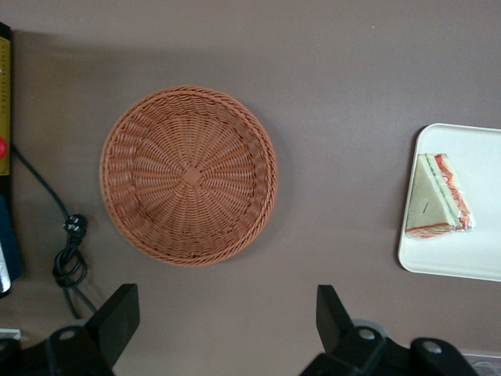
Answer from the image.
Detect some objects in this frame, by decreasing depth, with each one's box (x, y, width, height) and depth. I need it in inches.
brown wicker basket: [100, 86, 177, 180]; 20.9 in
white tray: [398, 124, 103, 157]; 20.8 in
sandwich: [405, 154, 69, 85]; 18.4 in

